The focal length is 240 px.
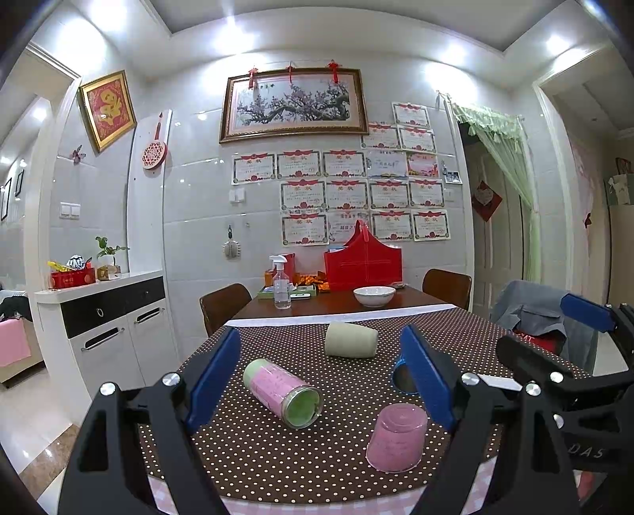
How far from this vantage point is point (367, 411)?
322 millimetres

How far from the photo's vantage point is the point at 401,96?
4.559 feet

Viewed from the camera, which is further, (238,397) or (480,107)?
(480,107)

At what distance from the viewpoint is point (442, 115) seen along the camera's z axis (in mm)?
1410

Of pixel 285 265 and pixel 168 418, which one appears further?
pixel 285 265

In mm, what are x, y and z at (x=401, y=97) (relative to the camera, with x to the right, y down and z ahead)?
(600, -1216, 1390)

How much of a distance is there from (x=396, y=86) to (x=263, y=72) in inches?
38.26

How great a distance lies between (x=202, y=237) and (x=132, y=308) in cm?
63.2

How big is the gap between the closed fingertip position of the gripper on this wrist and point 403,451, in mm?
195

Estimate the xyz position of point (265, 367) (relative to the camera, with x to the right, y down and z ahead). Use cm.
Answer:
(-8.4, 16.2, 35.8)

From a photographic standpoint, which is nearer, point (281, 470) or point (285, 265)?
point (281, 470)

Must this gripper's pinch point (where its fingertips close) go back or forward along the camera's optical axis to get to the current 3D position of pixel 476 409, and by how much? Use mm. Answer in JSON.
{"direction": "back", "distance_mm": 74}

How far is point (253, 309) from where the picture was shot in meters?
0.973

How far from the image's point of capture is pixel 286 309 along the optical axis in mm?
965

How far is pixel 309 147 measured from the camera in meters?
1.409

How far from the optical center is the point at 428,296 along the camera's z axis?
3.308 feet

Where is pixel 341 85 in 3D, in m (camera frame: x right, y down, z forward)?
(0.160, -1.248, 1.358)

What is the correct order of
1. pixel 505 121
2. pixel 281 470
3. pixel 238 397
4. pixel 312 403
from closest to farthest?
pixel 281 470, pixel 312 403, pixel 238 397, pixel 505 121

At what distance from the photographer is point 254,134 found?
1.377 m

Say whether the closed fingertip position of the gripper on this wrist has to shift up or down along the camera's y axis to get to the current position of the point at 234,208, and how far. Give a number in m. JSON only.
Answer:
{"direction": "up", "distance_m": 0.382}

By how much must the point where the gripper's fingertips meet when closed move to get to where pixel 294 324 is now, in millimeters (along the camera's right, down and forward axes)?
(-76, 154, 628)

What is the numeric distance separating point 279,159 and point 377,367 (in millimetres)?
1337

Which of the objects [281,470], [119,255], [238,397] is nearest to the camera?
[281,470]

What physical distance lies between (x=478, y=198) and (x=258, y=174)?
216.1cm

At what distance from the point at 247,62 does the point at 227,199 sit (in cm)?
113.4

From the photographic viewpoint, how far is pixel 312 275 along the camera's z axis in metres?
1.470

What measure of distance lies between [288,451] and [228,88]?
6.412 ft
